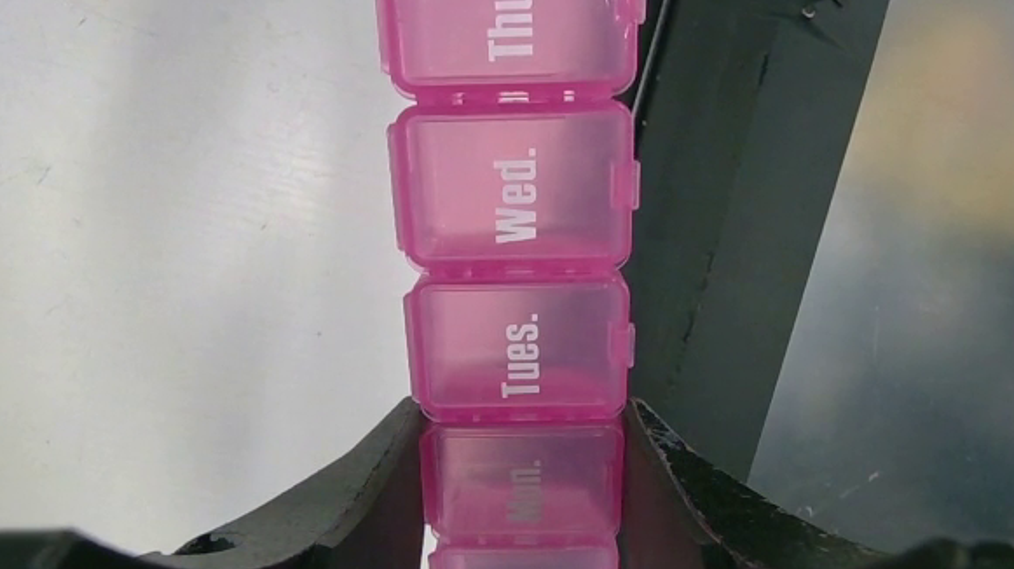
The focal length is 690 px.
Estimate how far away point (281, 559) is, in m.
0.07
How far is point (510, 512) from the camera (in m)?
0.14
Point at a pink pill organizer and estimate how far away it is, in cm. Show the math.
Position in the image: (501, 0)
Edge pixels: (377, 3), (644, 3)
Size in pixels = 644 − 377 = 267 px
Real size ≈ 4.0 cm
Distance from the camera = focal length × real size ÷ size in pixels = 690 × 4.0 ÷ 267 = 10.3 cm
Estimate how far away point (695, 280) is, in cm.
38.5
